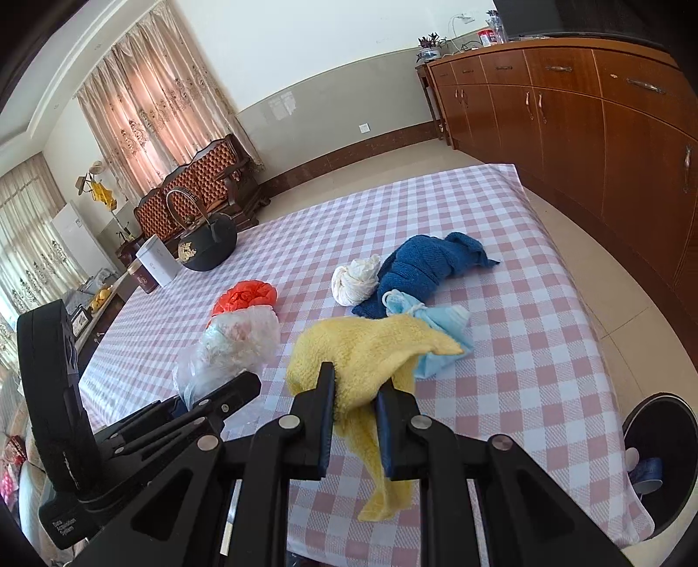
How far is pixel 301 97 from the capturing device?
6.338 feet

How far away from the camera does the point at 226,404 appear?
5.29 inches

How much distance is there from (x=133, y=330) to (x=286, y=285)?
19.36 inches

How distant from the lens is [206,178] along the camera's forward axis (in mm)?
2187

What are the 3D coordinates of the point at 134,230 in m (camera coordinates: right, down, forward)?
(-2.769, -0.888, 2.491)

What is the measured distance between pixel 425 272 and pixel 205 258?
0.449 meters

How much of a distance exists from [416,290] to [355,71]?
8.547 feet

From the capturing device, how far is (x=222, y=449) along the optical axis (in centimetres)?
6.5

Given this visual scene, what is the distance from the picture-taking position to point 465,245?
214mm

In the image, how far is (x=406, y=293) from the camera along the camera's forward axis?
21.4cm

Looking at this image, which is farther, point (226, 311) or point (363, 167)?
point (363, 167)

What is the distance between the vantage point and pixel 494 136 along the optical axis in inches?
45.43

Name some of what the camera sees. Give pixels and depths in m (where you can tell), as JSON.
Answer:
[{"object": "dark blue cloth", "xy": [425, 266], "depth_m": 0.214}, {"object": "white wad", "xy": [356, 279], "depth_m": 0.241}, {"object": "dark bin", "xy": [655, 441]}, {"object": "yellow cloth", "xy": [362, 353], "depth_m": 0.122}, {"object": "light blue face mask", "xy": [449, 325], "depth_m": 0.173}]

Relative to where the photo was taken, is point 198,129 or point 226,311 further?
point 198,129

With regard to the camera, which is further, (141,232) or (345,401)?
(141,232)

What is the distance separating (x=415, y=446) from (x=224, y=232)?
1.728 feet

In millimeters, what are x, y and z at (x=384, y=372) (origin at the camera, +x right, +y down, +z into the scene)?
(14, 31, 112)

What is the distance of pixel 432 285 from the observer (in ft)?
0.718
